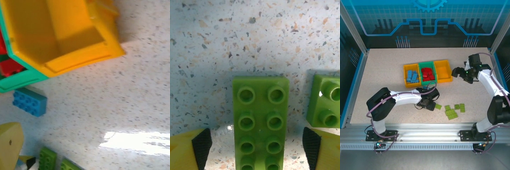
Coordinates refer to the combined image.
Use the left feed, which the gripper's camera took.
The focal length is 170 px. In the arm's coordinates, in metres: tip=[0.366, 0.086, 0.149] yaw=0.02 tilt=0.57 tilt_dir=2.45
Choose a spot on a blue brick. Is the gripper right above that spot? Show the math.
Blue brick: pixel (29, 101)
Going straight down, the gripper lands at: (150, 84)
Gap right in the image ≈ -0.198 m
Gap up in the image ≈ -0.042 m
Image right, in the arm's axes = (cos(yaw), sin(yaw)) = (cos(0.02), sin(0.02)) = (1.000, 0.020)
Image up, in the arm's axes = (-sin(yaw), cos(yaw)) = (-0.020, 1.000)
Move = gap right × image right + gap up × image up = -0.198 × (1.000, 0.020) + (-0.042) × (-0.020, 1.000) = (-0.197, -0.046) m
Target = tip + move = (0.366, 0.086) + (-0.197, -0.046) = (0.169, 0.040) m
Distance to move = √((-0.197)² + (-0.046)²) = 0.202 m
Lined up (within 0.02 m)? 0.202 ≥ 0.02, so no
